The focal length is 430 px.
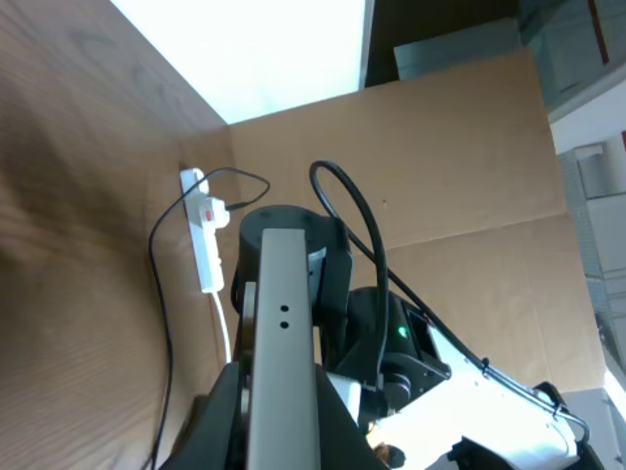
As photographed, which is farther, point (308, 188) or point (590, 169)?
point (590, 169)

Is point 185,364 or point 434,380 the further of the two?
point 185,364

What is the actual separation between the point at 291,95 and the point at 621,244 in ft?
9.996

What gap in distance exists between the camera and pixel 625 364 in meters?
3.143

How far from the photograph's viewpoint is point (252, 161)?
1136 millimetres

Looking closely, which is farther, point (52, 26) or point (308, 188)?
point (308, 188)

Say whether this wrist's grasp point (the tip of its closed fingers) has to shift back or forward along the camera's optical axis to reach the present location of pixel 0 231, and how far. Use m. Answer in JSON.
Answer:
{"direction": "forward", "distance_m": 0.200}

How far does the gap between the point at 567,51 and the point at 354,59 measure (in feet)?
9.154

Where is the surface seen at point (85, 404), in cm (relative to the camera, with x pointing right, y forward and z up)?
(-19.8, 35.4, -14.7)

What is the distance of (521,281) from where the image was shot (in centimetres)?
105.6

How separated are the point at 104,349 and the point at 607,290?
3700mm

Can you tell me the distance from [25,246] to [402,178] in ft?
2.986

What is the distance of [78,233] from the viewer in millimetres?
392

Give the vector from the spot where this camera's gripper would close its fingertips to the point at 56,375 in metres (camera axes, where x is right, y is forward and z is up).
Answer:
(-0.198, 0.230, -0.078)

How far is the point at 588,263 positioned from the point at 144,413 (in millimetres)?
3676

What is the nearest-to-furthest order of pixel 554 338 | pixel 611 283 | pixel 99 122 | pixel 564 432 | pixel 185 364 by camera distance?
1. pixel 564 432
2. pixel 99 122
3. pixel 185 364
4. pixel 554 338
5. pixel 611 283

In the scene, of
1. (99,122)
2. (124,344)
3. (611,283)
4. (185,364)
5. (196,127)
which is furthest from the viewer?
(611,283)

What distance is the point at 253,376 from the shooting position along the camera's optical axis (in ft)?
0.256

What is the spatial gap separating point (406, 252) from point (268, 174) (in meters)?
0.412

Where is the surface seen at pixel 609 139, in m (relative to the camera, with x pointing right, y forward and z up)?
(2.003, 2.978, 0.650)

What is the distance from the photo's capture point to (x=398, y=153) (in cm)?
109.8

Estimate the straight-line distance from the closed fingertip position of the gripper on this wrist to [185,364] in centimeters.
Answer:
53.8

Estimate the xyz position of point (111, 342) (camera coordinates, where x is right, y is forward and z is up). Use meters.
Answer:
(-0.202, 0.410, -0.108)

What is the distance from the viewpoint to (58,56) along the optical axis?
1.349ft

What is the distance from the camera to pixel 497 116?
1.076m

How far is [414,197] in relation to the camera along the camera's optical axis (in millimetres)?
1089

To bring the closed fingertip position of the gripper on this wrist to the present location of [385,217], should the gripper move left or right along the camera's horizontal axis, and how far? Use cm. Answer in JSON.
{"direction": "right", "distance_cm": 18.8}
